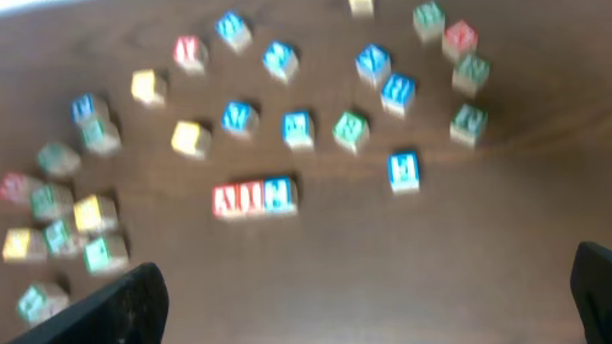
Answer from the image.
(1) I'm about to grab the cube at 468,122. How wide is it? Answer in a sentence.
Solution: That'd be about 3.3 centimetres.
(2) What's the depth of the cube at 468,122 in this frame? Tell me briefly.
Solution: Maybe 42.6 centimetres.
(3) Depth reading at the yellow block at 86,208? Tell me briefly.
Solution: Maybe 46.8 centimetres.
